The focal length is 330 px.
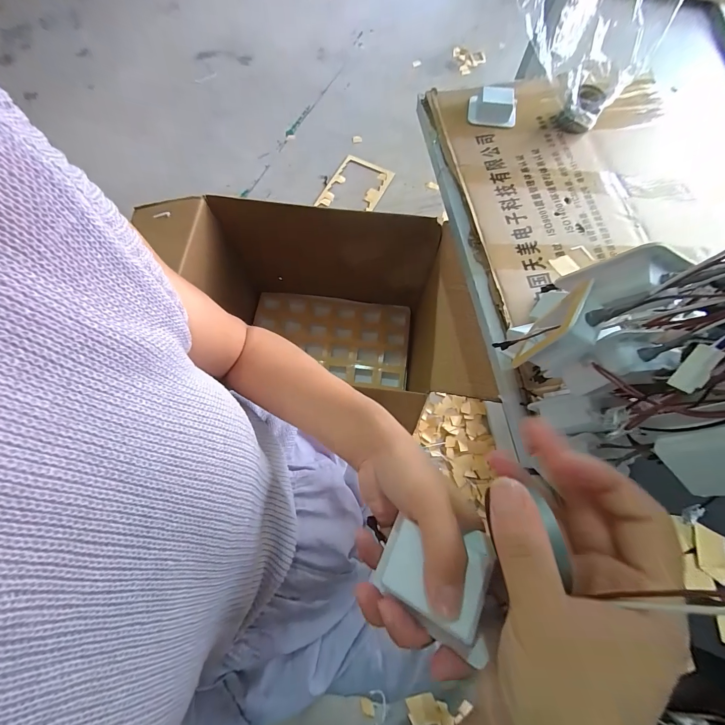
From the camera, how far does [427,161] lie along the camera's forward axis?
129.6 cm

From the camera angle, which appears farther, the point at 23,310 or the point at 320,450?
the point at 320,450

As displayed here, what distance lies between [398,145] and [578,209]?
3.429 feet

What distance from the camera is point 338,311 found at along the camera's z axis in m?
1.06

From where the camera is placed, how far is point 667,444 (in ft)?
0.77

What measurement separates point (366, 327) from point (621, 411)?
823mm

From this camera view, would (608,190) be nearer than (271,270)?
Yes

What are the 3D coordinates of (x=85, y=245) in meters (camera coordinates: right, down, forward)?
(-0.131, -0.055, 0.155)

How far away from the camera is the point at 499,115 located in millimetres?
557

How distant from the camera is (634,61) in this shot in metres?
0.50

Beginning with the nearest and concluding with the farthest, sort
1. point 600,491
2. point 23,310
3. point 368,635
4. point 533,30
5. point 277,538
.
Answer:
point 23,310
point 600,491
point 277,538
point 368,635
point 533,30

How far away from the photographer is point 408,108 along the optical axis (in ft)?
4.44

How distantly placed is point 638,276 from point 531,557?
0.22m

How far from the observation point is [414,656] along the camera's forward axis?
370 mm

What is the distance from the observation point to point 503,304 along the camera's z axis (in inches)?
18.29

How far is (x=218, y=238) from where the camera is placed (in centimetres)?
83.6

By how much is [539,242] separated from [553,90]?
1.071 ft

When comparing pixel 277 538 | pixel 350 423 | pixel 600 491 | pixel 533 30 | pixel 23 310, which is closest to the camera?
pixel 23 310

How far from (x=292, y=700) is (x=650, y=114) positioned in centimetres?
101.6

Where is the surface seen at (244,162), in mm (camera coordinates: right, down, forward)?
(-471, -797, 1305)

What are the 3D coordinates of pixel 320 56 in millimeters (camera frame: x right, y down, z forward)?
(-200, -1461, 1562)

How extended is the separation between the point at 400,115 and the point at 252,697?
1.72 metres

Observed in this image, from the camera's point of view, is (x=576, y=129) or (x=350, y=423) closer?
(x=350, y=423)
